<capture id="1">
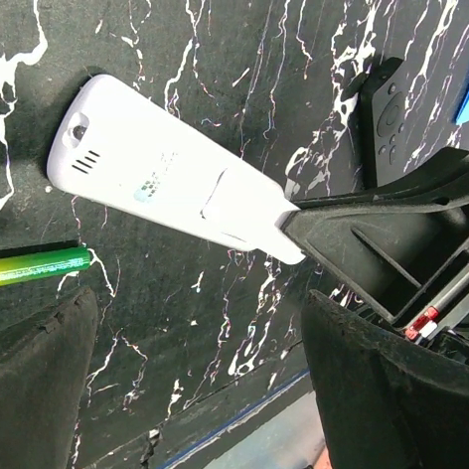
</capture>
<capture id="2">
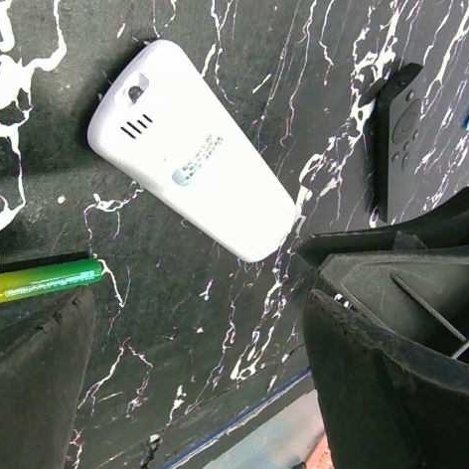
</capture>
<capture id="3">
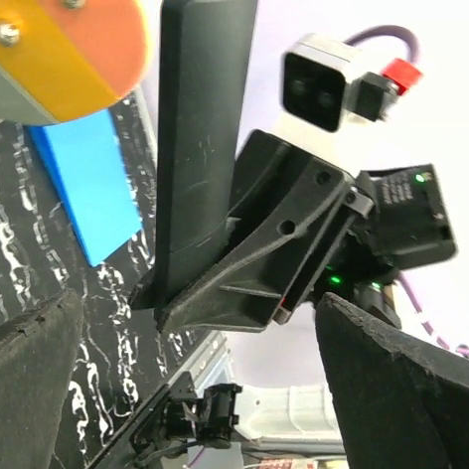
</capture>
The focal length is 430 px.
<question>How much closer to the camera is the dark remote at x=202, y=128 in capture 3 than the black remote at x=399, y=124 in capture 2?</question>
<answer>13.0cm</answer>
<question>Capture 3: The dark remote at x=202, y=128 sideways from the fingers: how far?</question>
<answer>0.2cm right</answer>
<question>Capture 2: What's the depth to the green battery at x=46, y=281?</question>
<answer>16.1cm</answer>
